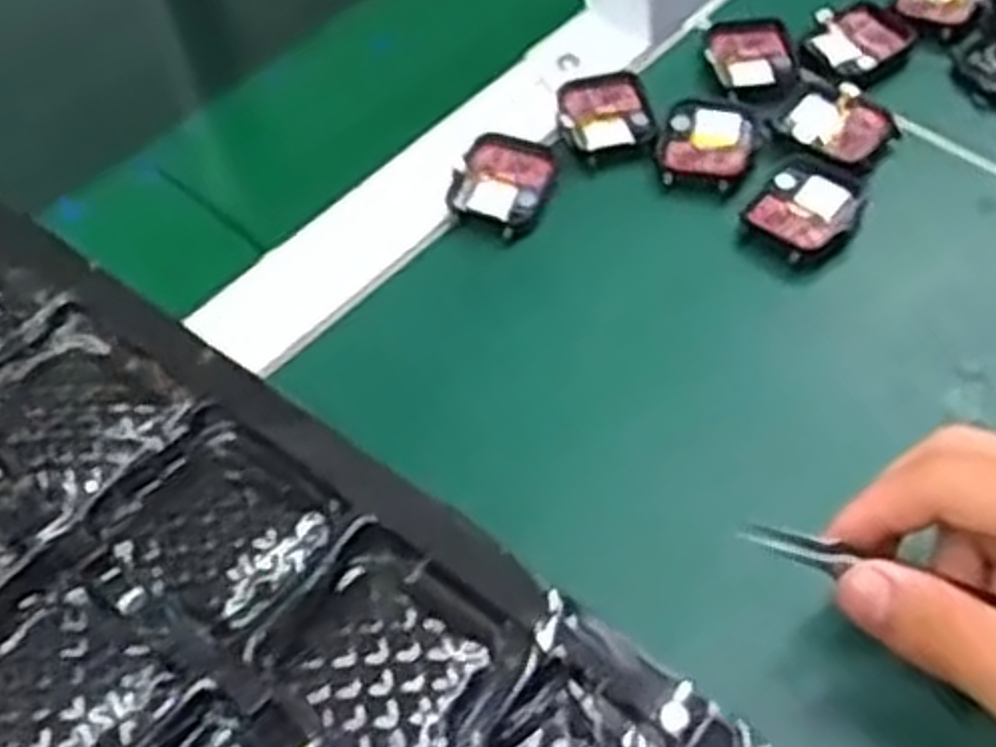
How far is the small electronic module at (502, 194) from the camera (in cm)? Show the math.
Edge pixels: (547, 146), (504, 240)
Actual size ~ 4.1 cm
Apparent size = sqrt((547 - 504)**2 + (240 - 146)**2) = 103 px
Focal length ~ 1350 px
Distance = focal length * actual size / apparent size = 1350 * 4.1 / 103 = 53.7 cm
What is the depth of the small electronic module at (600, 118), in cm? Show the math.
Edge pixels: (558, 129), (649, 103)
Actual size ~ 3.9 cm
Apparent size = sqrt((649 - 558)**2 + (129 - 103)**2) = 95 px
Distance = focal length * actual size / apparent size = 1350 * 3.9 / 95 = 55.4 cm
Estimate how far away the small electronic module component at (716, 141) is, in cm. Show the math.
Edge pixels: (656, 147), (761, 147)
Actual size ~ 4.2 cm
Apparent size = 761 - 656 = 105 px
Distance = focal length * actual size / apparent size = 1350 * 4.2 / 105 = 54.0 cm
